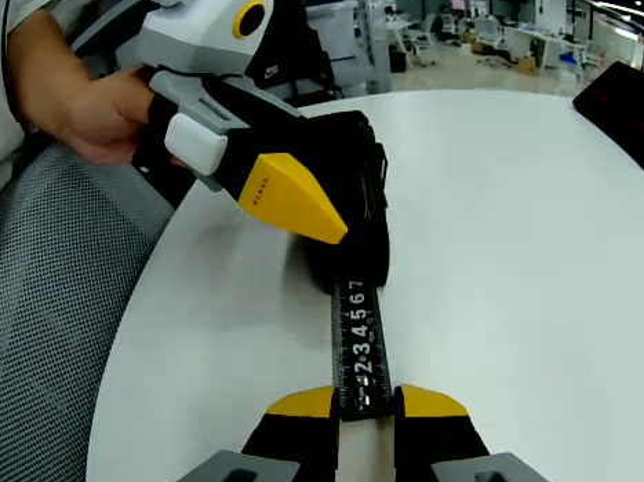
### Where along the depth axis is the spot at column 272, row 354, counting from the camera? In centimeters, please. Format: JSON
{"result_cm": 15.5}

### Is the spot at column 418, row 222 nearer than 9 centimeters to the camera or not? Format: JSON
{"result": false}

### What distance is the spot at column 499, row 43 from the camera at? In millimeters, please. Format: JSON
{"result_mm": 2996}

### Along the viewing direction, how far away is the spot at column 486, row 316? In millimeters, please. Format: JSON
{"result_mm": 139}

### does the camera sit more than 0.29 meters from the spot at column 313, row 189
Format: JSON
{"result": false}

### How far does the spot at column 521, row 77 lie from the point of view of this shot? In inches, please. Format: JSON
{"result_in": 100.1}

